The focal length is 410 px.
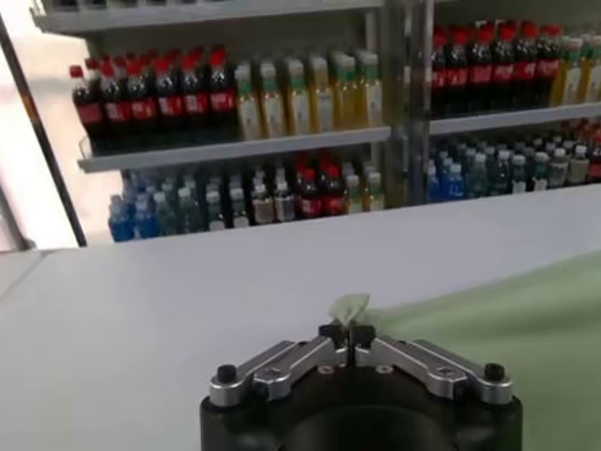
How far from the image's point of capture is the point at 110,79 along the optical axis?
3.597ft

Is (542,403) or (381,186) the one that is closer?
(542,403)

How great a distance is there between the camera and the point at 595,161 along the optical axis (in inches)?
50.45

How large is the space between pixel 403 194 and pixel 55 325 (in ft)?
3.293

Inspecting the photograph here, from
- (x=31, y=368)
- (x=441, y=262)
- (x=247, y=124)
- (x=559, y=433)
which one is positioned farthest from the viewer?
(x=247, y=124)

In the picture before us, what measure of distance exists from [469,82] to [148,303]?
1.132 metres

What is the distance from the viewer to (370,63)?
1.131 meters

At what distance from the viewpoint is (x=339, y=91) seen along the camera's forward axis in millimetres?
1157

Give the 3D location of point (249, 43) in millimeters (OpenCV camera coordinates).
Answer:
(-169, -604, 1360)

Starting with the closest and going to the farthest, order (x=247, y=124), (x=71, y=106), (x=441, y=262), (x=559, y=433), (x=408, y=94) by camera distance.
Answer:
1. (x=559, y=433)
2. (x=441, y=262)
3. (x=408, y=94)
4. (x=247, y=124)
5. (x=71, y=106)

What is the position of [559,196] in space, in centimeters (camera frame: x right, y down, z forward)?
(34.3, -3.8, 51.3)

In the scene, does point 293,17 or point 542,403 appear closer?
point 542,403

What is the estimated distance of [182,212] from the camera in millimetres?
1251

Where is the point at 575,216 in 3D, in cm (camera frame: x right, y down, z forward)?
(33.0, -1.1, 46.4)

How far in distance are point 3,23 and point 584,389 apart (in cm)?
122.8

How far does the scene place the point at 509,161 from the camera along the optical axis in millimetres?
1299

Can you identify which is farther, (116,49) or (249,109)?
(116,49)

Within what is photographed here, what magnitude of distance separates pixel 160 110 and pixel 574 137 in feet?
4.491

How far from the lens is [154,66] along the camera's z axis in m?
1.110

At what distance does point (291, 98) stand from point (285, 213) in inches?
13.55

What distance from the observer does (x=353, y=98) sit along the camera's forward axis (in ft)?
3.831

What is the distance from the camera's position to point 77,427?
281mm

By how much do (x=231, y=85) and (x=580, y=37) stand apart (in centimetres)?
107.7
